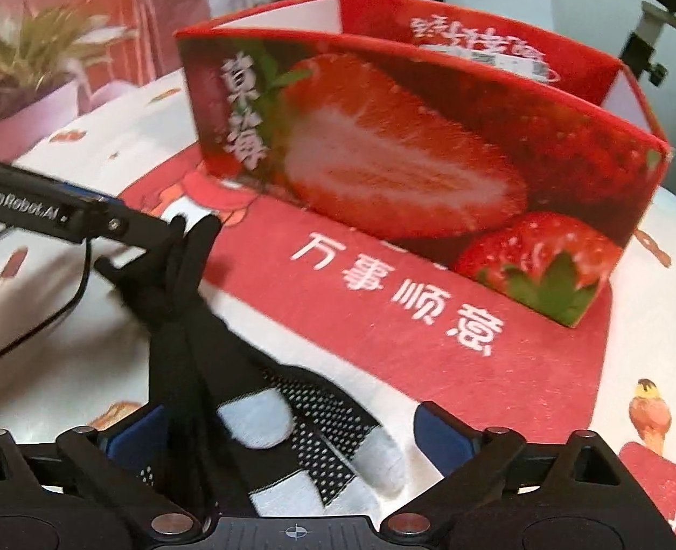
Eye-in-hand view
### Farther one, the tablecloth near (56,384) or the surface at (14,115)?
The surface at (14,115)

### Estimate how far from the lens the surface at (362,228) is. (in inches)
10.5 in

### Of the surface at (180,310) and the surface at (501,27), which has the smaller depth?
The surface at (180,310)

